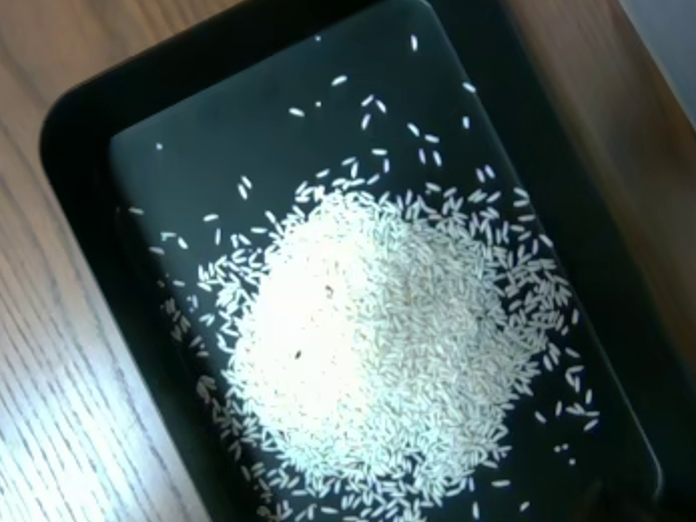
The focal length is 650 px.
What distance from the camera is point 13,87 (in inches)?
11.06

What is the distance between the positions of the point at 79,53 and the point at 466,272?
197mm

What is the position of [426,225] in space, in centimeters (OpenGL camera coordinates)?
(3.2, 1.5, -28.9)

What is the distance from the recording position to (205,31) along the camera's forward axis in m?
0.261

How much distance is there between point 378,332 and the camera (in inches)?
11.22

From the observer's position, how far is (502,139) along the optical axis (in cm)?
29.2

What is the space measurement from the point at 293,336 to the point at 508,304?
93 millimetres

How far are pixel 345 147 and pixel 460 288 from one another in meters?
0.078

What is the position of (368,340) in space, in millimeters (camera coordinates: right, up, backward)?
(8, -34, -284)

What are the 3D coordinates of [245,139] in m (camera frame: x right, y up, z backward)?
(-0.045, 0.053, -0.284)

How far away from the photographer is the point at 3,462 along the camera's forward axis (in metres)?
0.273

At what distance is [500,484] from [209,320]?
0.474 feet

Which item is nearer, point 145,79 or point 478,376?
point 145,79

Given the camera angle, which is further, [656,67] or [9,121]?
[656,67]

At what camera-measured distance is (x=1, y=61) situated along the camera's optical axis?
28.1cm

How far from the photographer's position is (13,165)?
0.279m

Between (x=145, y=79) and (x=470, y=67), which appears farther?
(x=470, y=67)

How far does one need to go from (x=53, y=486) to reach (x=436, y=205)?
211 millimetres

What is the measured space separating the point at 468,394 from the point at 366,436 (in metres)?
0.048

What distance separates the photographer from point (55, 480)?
27.4 centimetres

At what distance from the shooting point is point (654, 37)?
30.1 cm
